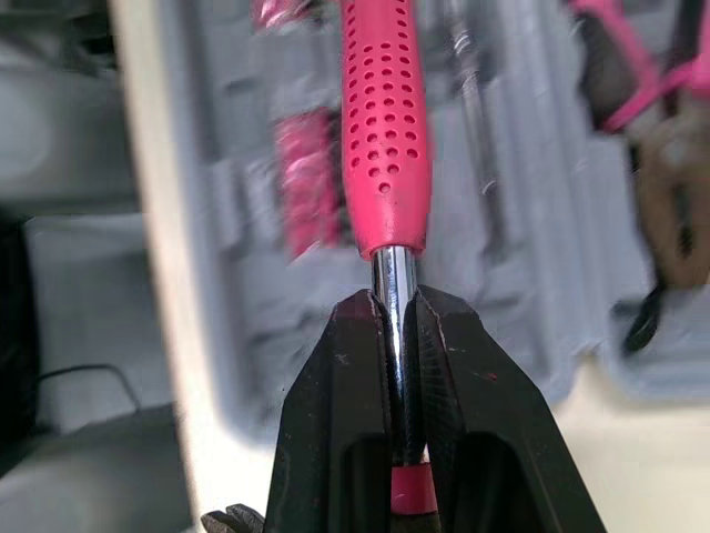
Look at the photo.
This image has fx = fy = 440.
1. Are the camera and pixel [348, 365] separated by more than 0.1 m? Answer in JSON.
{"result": false}
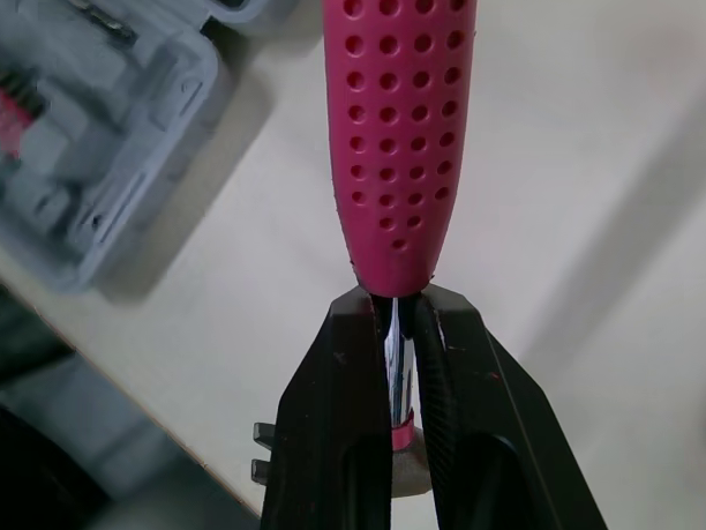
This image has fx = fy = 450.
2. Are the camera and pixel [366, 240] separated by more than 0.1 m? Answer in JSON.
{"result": false}
